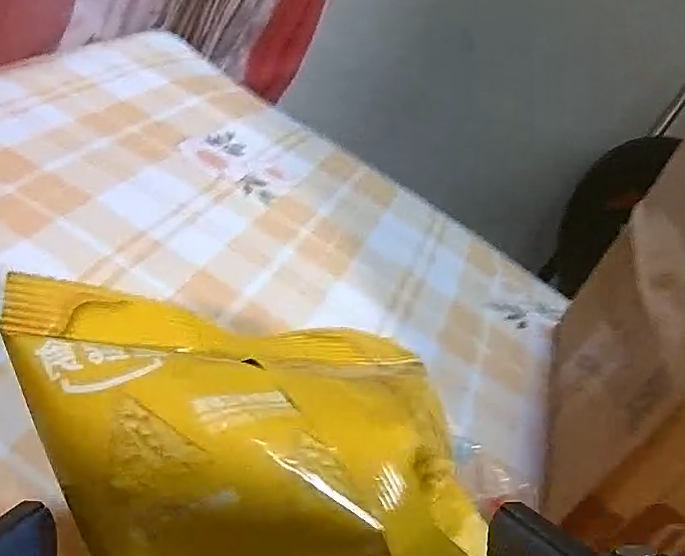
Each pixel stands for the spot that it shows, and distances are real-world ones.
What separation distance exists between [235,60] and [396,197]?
0.320 metres

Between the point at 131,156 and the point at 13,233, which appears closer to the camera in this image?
the point at 13,233

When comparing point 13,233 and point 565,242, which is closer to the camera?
point 13,233

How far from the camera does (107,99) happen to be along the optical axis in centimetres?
38.5

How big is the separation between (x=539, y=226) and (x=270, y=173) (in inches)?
53.59

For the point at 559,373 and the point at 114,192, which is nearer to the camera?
the point at 114,192

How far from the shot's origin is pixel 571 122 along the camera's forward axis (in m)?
1.503

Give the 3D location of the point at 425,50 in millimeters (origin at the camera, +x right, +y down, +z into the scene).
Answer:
(146, -391, 1240)

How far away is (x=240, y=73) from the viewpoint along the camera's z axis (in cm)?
71.8

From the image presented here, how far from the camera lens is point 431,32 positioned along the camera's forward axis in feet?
4.005

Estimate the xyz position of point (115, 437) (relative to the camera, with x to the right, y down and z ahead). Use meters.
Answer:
(-0.040, 0.028, 0.126)

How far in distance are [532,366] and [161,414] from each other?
0.920ft

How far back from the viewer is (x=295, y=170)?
420 millimetres

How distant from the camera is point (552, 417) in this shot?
0.330 m

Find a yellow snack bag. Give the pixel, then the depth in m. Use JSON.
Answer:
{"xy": [255, 477], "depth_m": 0.124}

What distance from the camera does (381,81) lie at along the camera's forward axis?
1.248 metres

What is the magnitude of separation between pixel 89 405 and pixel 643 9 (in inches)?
60.48

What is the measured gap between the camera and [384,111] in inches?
50.97
